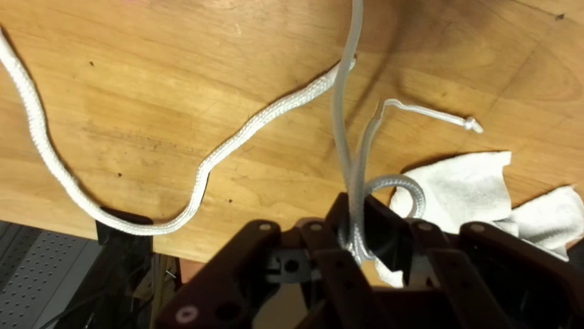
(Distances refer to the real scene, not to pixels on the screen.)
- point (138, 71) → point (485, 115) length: 35 centimeters
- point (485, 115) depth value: 33 centimeters
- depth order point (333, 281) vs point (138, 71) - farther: point (138, 71)
